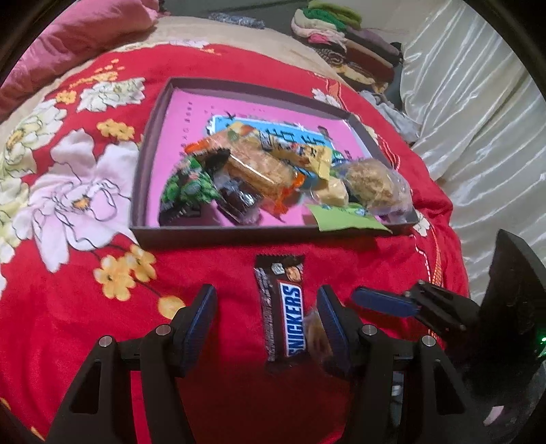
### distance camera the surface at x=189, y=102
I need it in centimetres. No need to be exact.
Its depth is about 21 cm.

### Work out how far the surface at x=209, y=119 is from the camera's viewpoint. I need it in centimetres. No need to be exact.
That's 21 cm.

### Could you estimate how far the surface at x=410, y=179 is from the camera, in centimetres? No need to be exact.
It's about 30 cm away.

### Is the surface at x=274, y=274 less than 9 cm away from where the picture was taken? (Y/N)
N.

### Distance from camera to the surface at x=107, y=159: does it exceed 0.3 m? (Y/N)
N.

